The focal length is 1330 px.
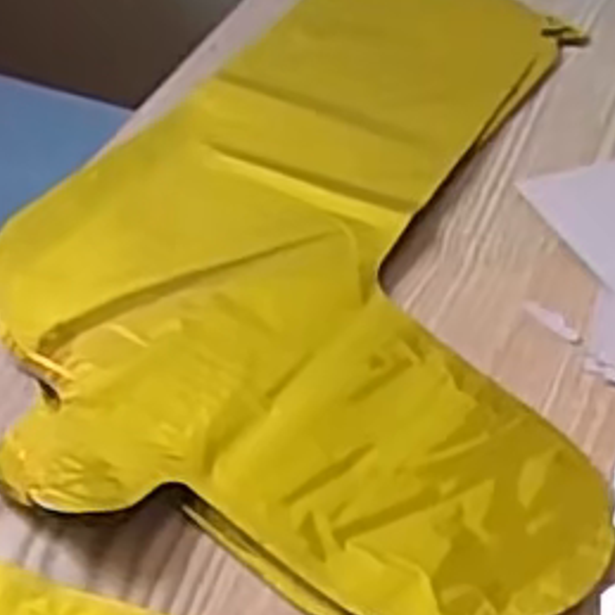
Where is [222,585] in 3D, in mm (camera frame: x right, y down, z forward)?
(-26, 84, 402)

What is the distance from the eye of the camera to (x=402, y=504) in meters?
0.426

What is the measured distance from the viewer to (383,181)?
568 mm

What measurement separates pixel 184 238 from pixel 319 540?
163mm

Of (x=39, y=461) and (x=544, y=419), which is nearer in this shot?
(x=39, y=461)

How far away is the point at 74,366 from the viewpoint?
0.462 metres

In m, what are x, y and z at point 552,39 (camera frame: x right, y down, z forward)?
(0.126, -0.138, 0.684)

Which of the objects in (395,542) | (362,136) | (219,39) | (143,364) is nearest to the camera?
(395,542)

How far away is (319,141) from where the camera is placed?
1.931 feet

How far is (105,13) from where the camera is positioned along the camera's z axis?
1.005m

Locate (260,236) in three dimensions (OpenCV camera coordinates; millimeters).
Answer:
(-19, -29, 532)

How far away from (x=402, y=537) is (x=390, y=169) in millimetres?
210

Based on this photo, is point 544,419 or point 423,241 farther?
point 423,241

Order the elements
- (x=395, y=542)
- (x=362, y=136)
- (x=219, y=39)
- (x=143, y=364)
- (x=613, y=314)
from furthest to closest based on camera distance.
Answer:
1. (x=219, y=39)
2. (x=362, y=136)
3. (x=613, y=314)
4. (x=143, y=364)
5. (x=395, y=542)

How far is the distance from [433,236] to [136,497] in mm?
193

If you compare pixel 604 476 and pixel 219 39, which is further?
pixel 219 39

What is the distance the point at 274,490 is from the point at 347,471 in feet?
0.088

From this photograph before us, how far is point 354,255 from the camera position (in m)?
0.525

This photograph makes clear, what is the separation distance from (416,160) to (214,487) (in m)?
0.219

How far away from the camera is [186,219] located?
0.538 metres

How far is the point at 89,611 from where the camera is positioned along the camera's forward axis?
0.386 metres

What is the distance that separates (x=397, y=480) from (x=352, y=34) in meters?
0.307

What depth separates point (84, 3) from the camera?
1.001 meters
